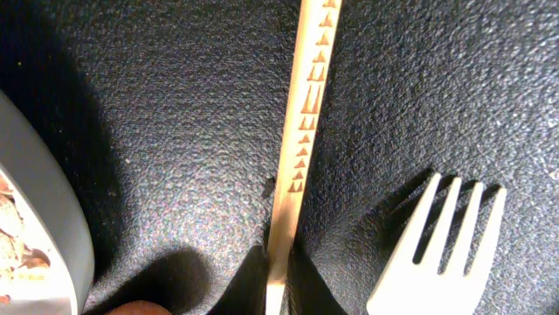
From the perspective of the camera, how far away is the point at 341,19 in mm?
61

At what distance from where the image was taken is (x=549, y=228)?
0.07 metres

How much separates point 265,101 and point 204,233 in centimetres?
5.6

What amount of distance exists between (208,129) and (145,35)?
29 millimetres

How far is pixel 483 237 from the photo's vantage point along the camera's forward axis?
0.252 feet

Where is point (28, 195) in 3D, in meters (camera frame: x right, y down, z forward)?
(-0.064, 0.010, 0.073)

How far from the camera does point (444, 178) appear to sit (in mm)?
71

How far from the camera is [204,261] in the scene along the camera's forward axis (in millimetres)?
108

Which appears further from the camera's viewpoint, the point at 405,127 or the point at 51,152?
the point at 51,152

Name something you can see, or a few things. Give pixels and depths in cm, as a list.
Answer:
- fork [437,253]: 8.1 cm

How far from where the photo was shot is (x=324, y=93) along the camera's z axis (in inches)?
2.69

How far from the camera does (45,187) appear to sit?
79 millimetres

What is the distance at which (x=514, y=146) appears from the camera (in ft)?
0.21

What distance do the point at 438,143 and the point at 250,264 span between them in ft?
0.19

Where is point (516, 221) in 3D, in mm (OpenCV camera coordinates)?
(63, 17, 74)

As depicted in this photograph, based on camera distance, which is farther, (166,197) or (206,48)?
(166,197)

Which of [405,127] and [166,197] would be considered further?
[166,197]

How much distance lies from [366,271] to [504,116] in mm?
60
